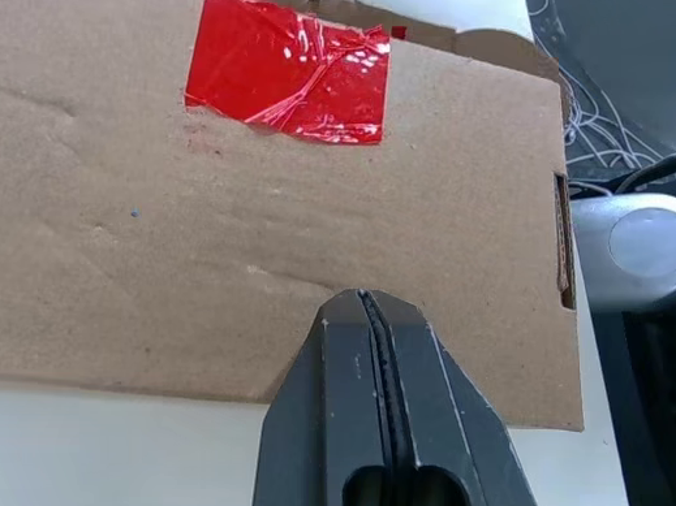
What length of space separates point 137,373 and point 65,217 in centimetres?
3.3

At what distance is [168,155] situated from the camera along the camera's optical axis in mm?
105

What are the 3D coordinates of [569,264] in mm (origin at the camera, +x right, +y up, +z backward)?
(55, -3, -122)

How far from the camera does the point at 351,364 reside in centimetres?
7.2

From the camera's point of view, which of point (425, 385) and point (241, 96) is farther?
point (241, 96)

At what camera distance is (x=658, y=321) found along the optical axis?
385 mm

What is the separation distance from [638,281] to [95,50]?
0.35 m

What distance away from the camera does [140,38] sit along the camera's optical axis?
11.1cm

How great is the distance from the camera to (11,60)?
10.3cm

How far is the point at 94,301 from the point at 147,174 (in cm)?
2.7

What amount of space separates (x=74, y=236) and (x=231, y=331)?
3.5 centimetres

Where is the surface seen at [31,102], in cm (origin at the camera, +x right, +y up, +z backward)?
(-6.1, 3.0, -10.2)

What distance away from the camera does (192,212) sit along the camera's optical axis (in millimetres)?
103

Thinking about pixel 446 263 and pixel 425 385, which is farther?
pixel 446 263

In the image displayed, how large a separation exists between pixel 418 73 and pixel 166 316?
0.08m

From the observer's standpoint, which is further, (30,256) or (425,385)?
(30,256)

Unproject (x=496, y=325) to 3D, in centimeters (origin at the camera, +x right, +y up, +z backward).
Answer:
(3.4, -1.6, -11.2)

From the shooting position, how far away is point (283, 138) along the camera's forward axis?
112 millimetres

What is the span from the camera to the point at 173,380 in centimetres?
9.2

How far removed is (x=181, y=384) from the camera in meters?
0.09

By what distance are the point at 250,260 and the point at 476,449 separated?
0.06 m
